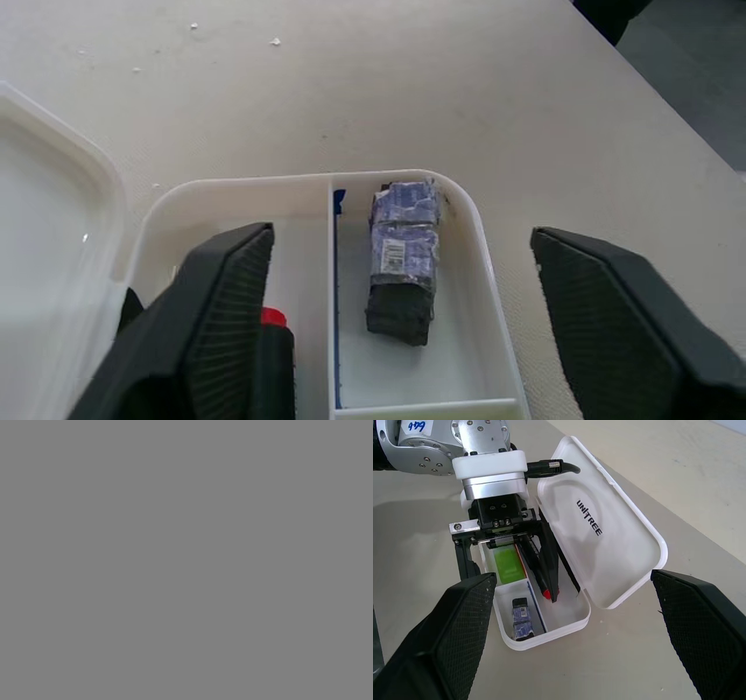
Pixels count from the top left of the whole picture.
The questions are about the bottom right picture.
What's the z-distance of the open case at (600, 536) from the camera? No need to be exact.
22 centimetres
How far does point (494, 488) lie from the point of view of this shot? No need to be exact.
18 centimetres
Seen from the camera, which is farther off, point (572, 592) or point (662, 558)?
point (572, 592)
Any idea how far the open case at (600, 536) is from point (583, 456)? No need to be exact.
9 centimetres
Can you tell me which is farther away, point (583, 456) or point (668, 443)?
point (668, 443)
